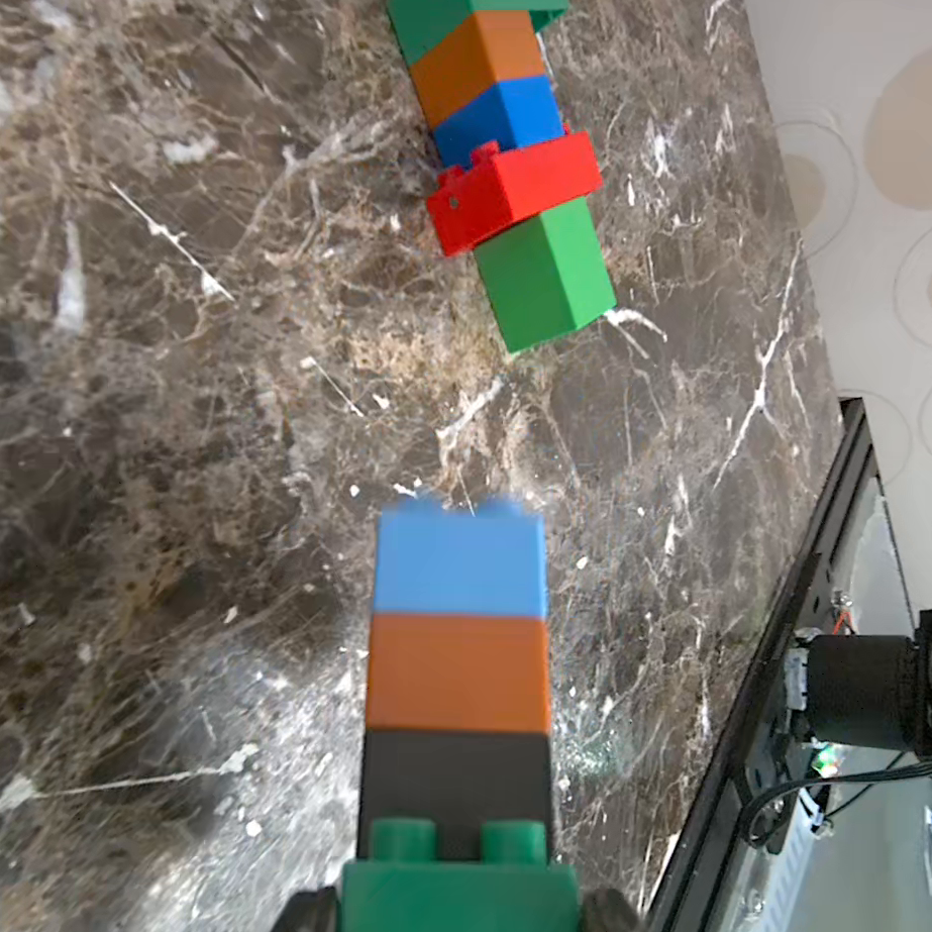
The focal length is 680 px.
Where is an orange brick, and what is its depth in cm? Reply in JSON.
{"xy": [493, 50], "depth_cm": 21.6}
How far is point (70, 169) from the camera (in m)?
0.153
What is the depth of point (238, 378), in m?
0.179
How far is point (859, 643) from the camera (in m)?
0.407
